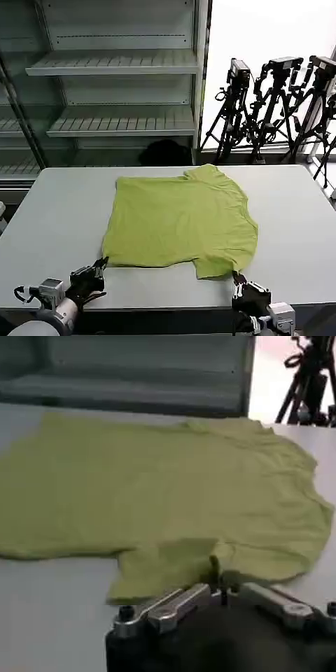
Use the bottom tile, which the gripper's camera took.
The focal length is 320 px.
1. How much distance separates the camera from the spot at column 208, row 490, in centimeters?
around 43.2 centimeters
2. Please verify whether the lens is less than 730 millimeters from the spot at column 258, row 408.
no
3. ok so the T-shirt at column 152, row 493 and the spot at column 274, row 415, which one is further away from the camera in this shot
the spot at column 274, row 415
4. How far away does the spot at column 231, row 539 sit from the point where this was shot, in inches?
around 13.3 inches
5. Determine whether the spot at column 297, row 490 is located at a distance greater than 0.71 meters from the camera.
no
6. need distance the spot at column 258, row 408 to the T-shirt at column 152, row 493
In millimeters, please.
around 1180 millimeters
